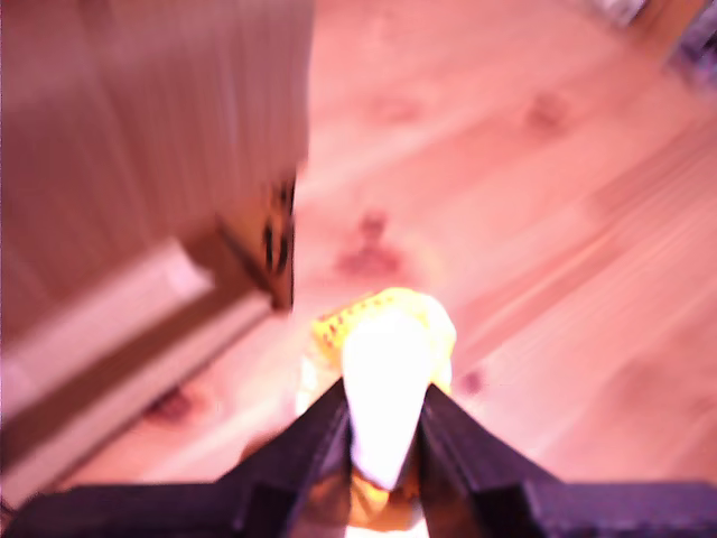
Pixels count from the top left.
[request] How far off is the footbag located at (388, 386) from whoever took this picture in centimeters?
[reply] 9.5 cm
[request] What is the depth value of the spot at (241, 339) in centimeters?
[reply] 24.7 cm
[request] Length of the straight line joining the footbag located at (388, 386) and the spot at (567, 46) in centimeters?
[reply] 41.7 cm
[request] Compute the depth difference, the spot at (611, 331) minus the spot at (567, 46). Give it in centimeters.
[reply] -13.9 cm
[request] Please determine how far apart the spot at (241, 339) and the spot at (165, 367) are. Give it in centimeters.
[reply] 3.8 cm
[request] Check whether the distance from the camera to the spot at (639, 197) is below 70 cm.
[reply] yes
